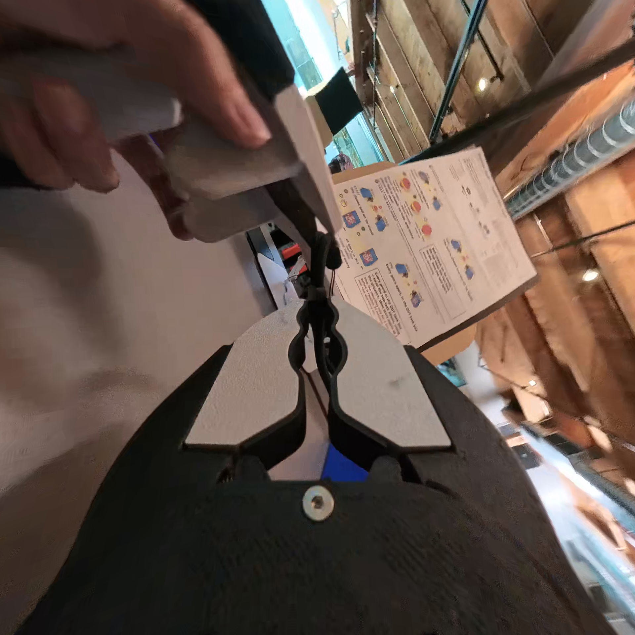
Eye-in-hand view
How long would a straight line from the spot at pixel (304, 112) to the spot at pixel (86, 629) be (mm)? Answer: My estimate is 140 mm.
Judging from the image, how far is the spot at pixel (219, 254) from the spot at pixel (295, 511) (mm)? Answer: Close to 320 mm.
Which would the camera see as farther away: the spot at pixel (304, 112) or the spot at pixel (295, 511)? Answer: I think the spot at pixel (304, 112).
